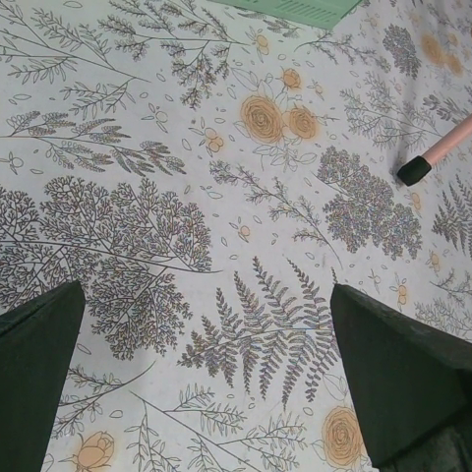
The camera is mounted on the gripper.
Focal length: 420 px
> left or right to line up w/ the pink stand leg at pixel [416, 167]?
Right.
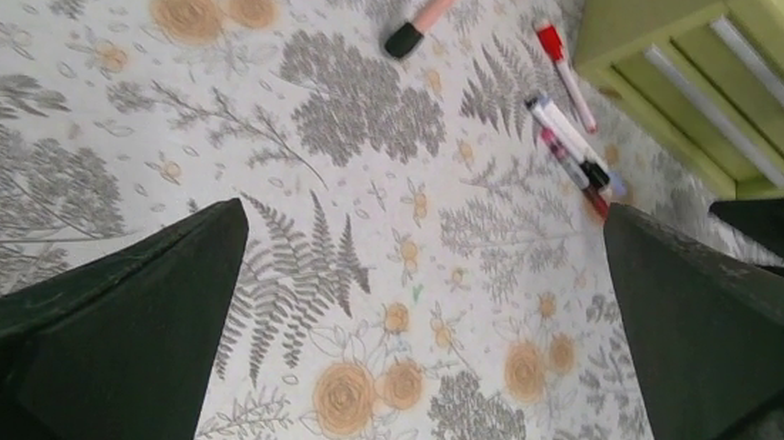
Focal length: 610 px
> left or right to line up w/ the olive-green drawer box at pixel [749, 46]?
Right.
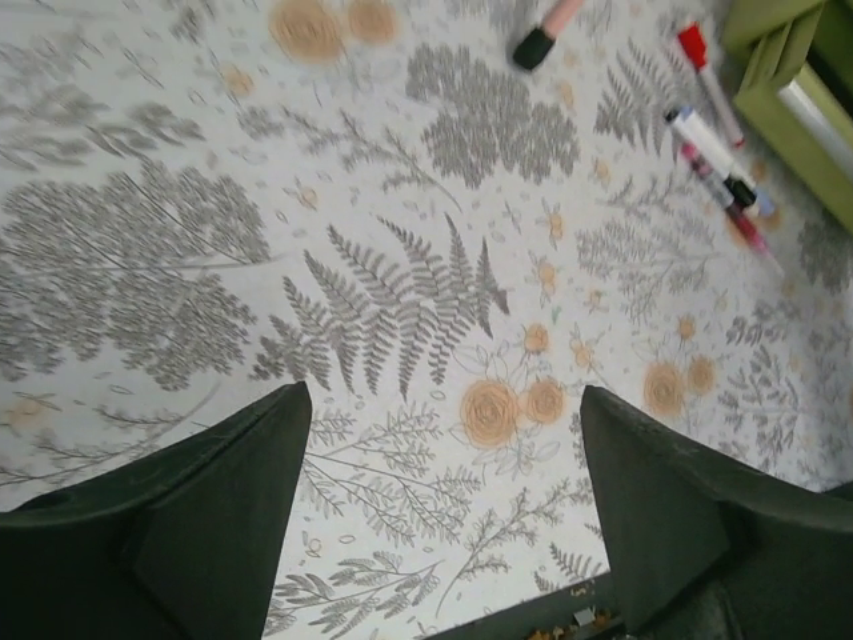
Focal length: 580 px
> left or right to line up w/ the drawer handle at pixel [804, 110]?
Right.
